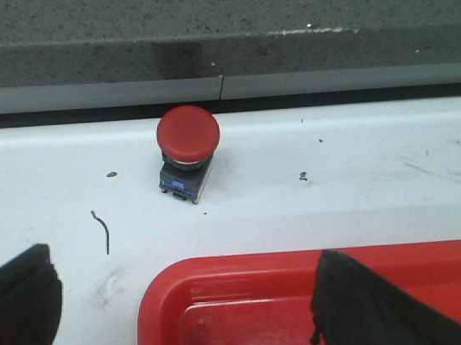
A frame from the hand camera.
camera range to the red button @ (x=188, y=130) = 244 millimetres.
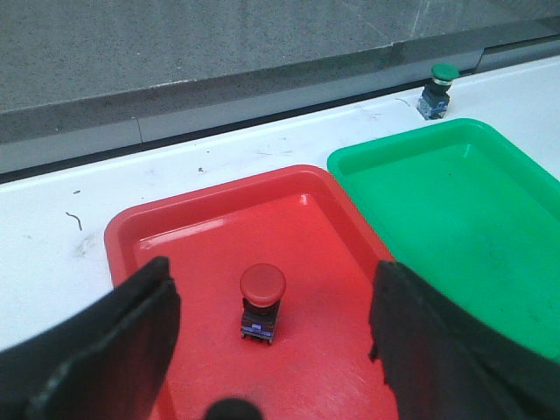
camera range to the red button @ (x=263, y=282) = 347 millimetres.
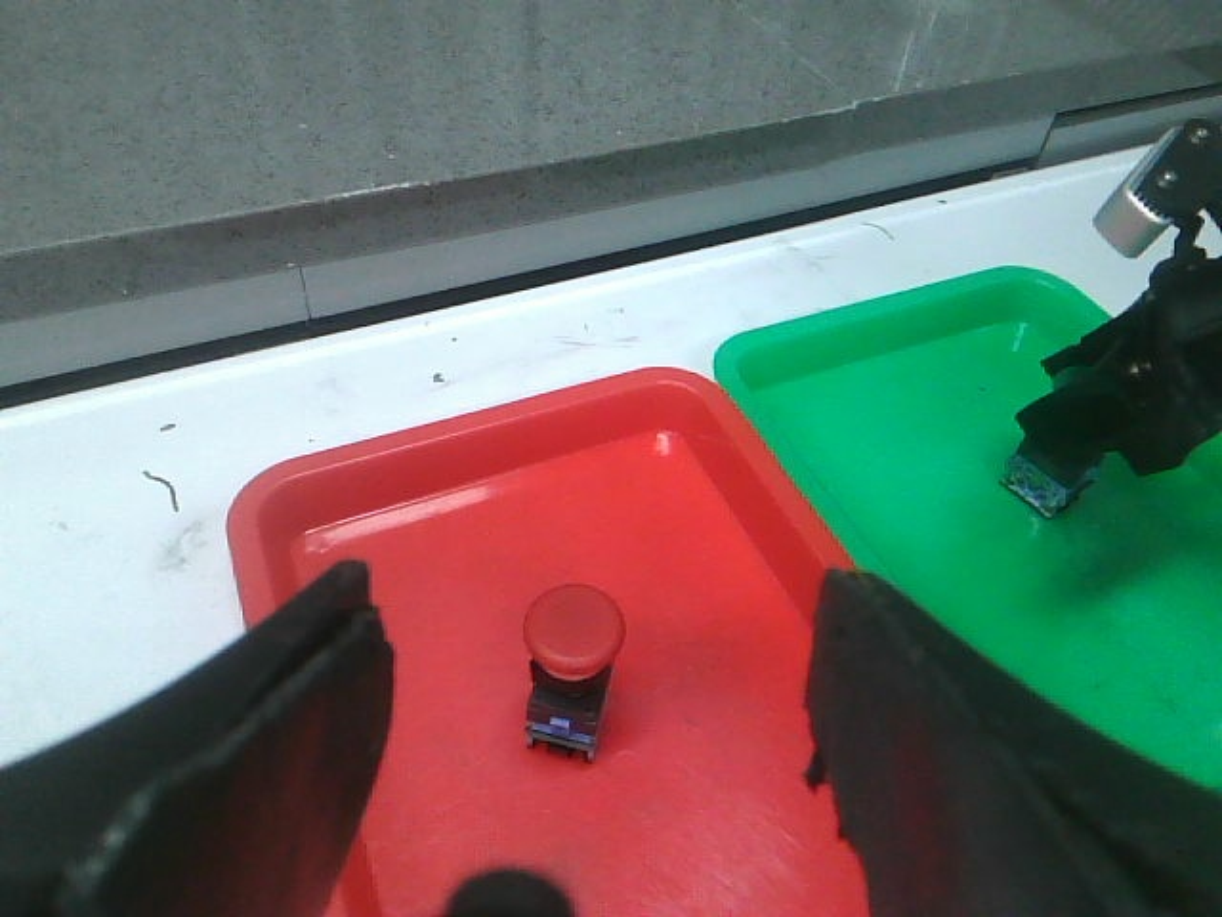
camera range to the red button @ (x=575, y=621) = 349 millimetres.
